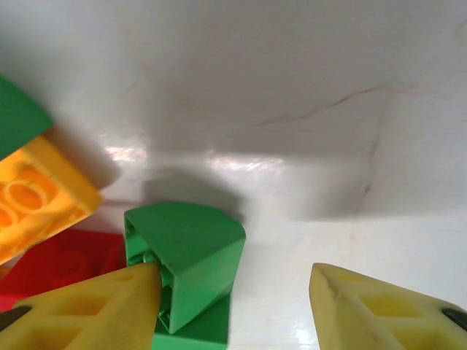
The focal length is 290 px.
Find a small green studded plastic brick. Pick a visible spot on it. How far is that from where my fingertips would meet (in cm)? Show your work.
Where the fingertips would meet: at (236, 277), depth ≈ 9.4 cm
Small green studded plastic brick: at (195, 242), depth ≈ 9.3 cm
Forward = object depth - fingertip depth = 9.3 - 9.4 = -0.1 cm
Right of the fingertips ≈ -1.3 cm
Down from the fingertips ≈ -1.2 cm
Straight-line distance = √(forward² + right² + down²) = √((-0.1)² + (-1.3)² + (-1.2)²) = 1.8 cm
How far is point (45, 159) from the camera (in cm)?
8.6
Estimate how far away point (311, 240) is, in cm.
11.3
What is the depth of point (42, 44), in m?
0.078
